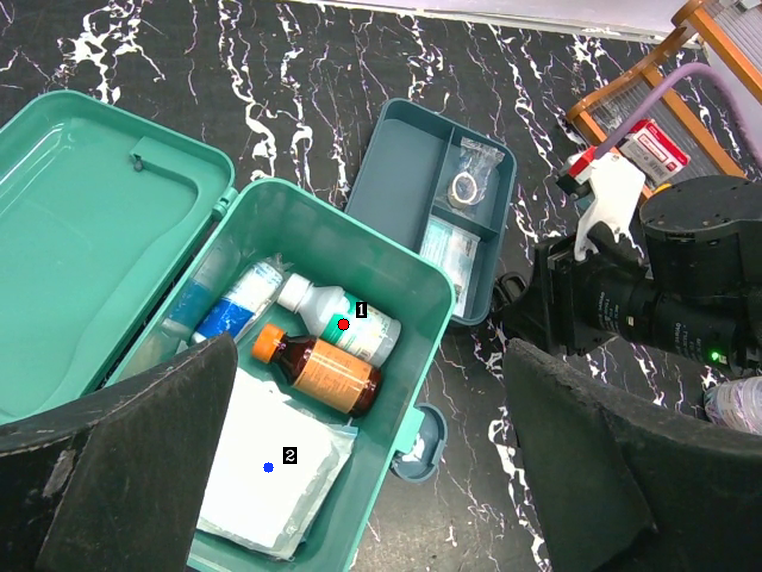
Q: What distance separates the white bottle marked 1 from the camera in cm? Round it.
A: Approximately 37 centimetres
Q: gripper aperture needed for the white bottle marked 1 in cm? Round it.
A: Approximately 4 centimetres
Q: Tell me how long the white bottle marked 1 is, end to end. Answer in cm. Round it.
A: Approximately 10 centimetres
